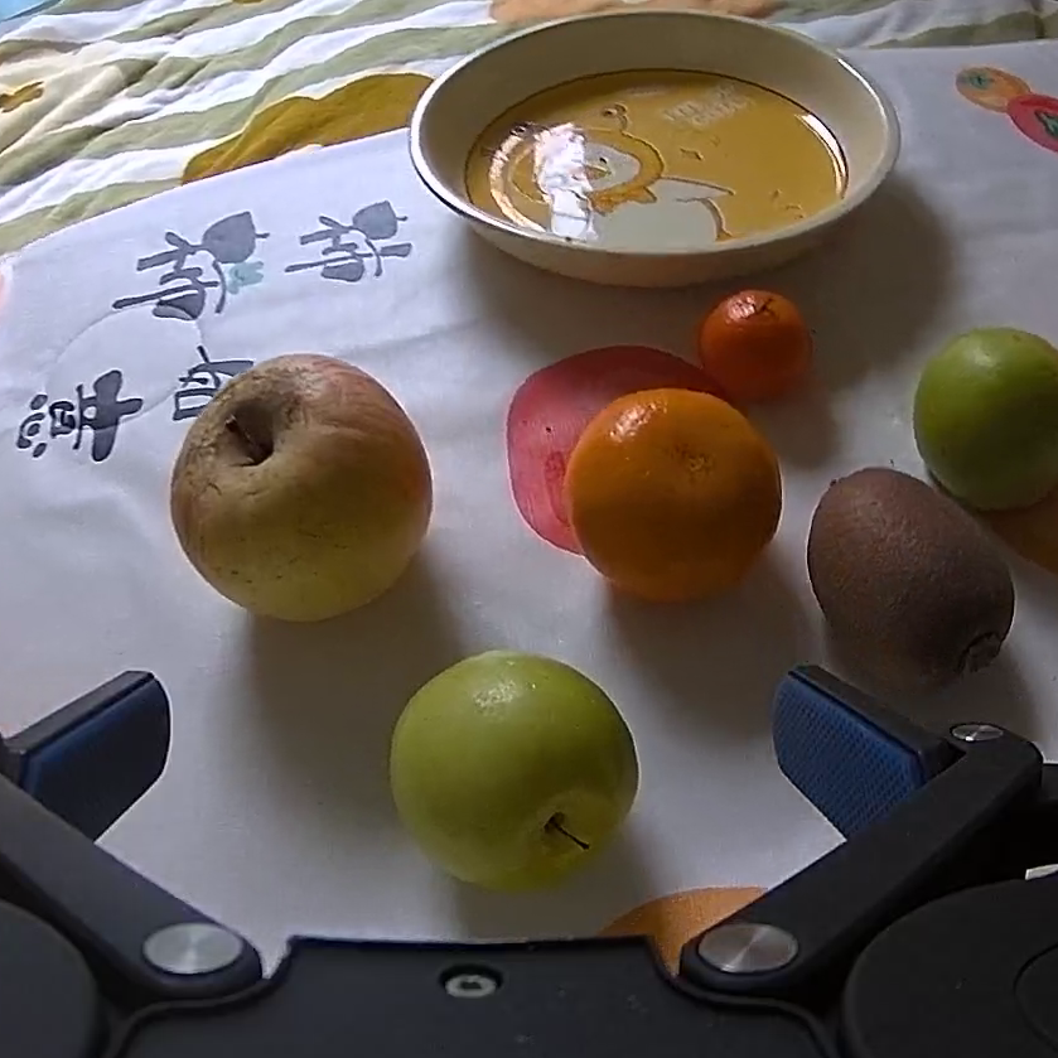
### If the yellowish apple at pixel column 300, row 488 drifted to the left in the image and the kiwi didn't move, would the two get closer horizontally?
no

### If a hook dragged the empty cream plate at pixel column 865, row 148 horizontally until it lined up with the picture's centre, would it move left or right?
left

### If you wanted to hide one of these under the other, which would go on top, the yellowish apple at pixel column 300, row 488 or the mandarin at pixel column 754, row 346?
the yellowish apple

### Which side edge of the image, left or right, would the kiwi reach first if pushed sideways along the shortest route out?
right

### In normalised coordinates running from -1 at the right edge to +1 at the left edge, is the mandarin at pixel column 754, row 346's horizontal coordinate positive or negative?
negative

